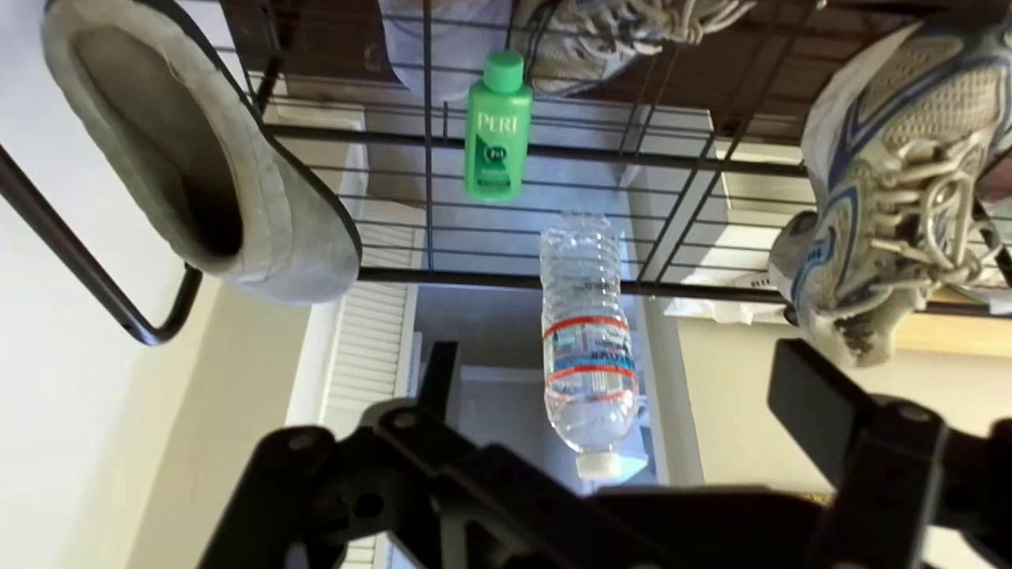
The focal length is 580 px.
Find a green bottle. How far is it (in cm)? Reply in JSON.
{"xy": [497, 130], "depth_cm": 36.0}
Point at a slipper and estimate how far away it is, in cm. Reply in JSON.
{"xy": [261, 189], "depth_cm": 34.5}
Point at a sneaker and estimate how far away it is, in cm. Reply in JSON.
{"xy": [910, 189], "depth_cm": 33.8}
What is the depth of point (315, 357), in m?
1.407
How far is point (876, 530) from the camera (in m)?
0.076
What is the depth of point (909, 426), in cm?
11.1
